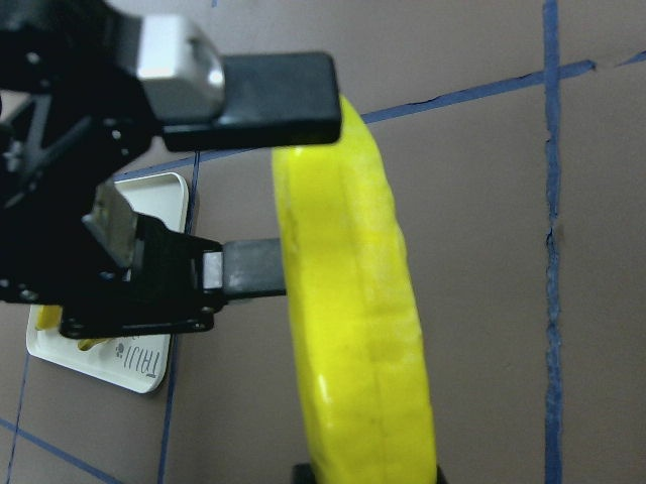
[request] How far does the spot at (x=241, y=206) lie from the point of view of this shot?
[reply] 50.6 centimetres
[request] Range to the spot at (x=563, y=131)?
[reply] 31.7 centimetres
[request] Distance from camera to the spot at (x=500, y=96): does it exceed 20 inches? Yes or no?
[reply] no
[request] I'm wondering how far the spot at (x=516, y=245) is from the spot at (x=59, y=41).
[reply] 29.6 centimetres
